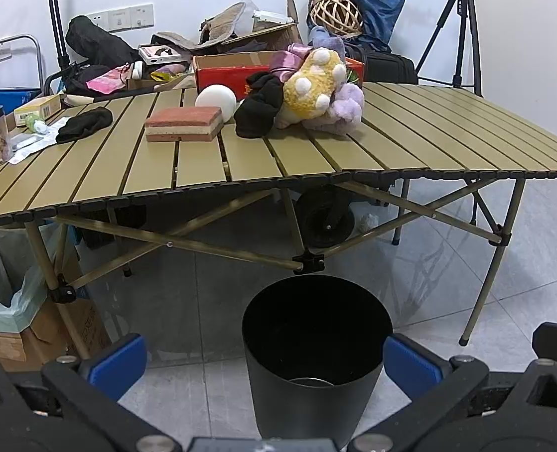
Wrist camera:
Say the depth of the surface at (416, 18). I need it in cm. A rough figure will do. About 138 centimeters from the camera.
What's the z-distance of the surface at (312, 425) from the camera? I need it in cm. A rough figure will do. About 48 centimeters.
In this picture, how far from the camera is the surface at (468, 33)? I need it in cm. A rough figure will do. 140 centimeters, roughly.
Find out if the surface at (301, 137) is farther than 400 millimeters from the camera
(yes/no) yes
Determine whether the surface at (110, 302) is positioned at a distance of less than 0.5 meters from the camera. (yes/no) no
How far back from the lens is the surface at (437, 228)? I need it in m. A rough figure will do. It's roughly 1.23 meters from the lens.
